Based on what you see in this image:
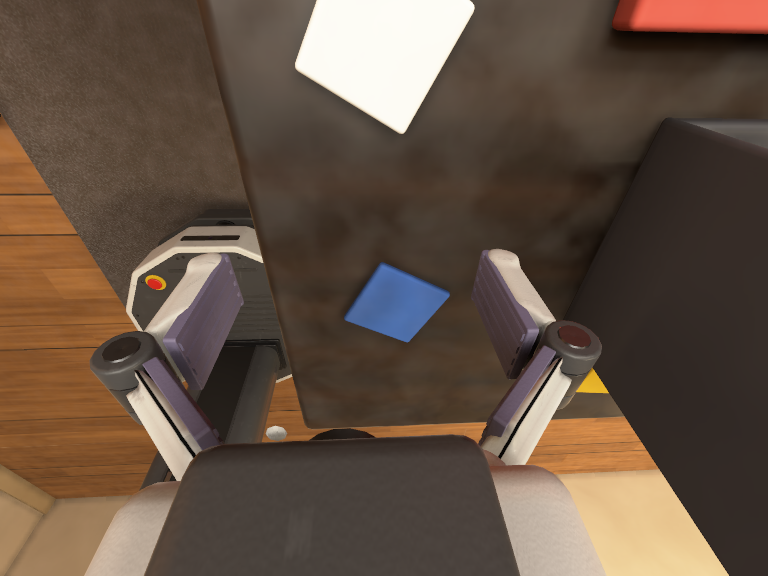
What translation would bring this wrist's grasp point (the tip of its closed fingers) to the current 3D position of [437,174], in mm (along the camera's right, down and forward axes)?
(36, -50, 26)

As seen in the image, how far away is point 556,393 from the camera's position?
3.47 inches

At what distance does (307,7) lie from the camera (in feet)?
0.395

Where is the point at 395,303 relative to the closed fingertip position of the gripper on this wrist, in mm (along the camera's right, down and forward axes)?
(18, 15, 71)

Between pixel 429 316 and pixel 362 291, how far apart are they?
48 millimetres

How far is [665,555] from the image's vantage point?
2.070 m

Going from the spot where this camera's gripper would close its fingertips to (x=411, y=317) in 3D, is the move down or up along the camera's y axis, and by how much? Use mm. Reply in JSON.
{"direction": "down", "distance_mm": 24}

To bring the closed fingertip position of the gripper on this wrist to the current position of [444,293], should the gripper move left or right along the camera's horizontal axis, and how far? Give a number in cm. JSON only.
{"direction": "right", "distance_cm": 4.7}

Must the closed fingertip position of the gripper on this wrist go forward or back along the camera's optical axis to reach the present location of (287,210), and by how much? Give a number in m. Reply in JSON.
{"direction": "forward", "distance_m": 0.034}

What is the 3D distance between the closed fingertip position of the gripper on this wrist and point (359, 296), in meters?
0.068

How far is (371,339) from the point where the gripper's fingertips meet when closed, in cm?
10.6

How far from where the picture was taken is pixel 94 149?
87.6 cm

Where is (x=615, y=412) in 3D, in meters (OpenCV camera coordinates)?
(0.220, 0.118, 0.316)

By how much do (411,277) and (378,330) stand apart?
47 millimetres

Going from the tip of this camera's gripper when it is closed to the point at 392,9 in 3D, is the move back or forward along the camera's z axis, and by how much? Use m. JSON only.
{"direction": "back", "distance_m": 0.019}

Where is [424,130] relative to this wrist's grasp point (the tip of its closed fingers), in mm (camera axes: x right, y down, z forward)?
(28, -65, 13)

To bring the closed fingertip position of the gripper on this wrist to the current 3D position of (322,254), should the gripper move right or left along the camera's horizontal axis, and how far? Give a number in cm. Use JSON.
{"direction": "left", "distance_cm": 2.4}

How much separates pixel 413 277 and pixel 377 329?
0.153 feet

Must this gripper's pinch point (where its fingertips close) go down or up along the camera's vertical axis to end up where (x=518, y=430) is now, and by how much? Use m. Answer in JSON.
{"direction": "down", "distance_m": 0.037}

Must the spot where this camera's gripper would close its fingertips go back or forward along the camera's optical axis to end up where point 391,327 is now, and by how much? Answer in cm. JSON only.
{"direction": "forward", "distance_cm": 8.4}
